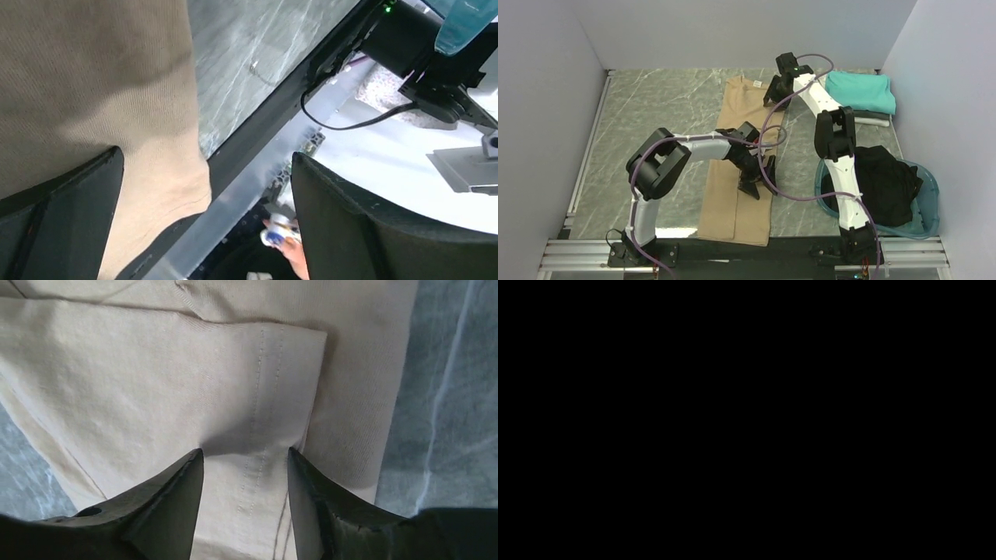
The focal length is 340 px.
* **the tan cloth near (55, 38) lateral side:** Left
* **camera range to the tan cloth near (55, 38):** 3.6 inches
